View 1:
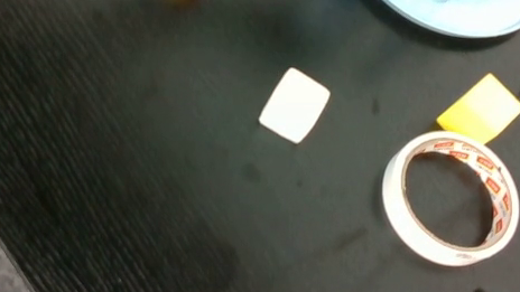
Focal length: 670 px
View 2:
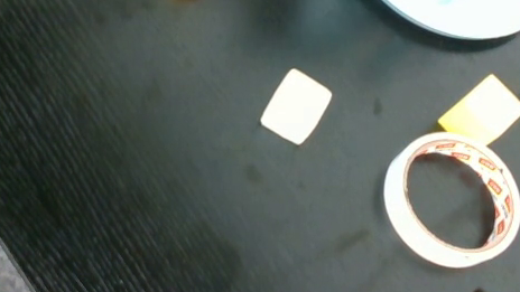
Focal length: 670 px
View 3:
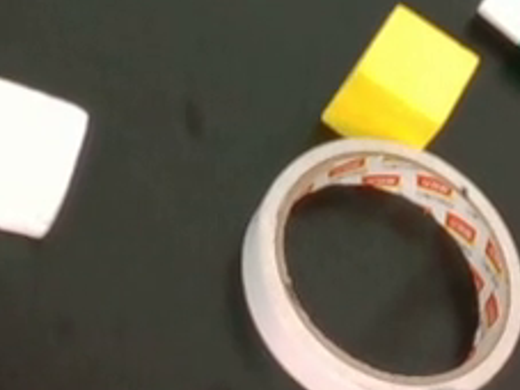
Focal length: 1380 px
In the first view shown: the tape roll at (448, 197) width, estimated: 0.093 m.
